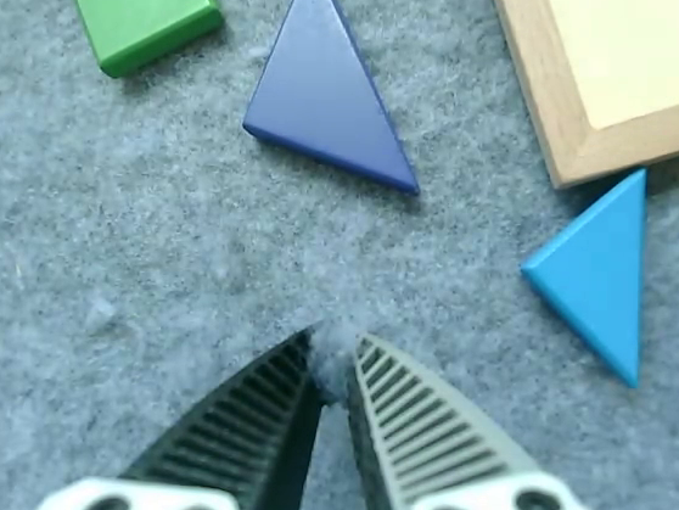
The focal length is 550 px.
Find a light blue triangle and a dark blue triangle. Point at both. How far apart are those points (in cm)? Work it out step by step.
Light blue triangle: at (598, 276), depth ≈ 11.7 cm
Dark blue triangle: at (324, 94), depth ≈ 13.1 cm
Gap across the image ≈ 7.3 cm
Depth gap = 13.1 − 11.7 = 1.4 cm
Distance = √(gap across the image² + depth gap²) = √(7.3² + 1.4²) = 7.4 cm
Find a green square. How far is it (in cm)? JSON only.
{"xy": [139, 7], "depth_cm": 14.2}
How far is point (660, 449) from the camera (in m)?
0.120
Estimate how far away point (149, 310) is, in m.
0.143
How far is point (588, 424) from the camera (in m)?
0.123
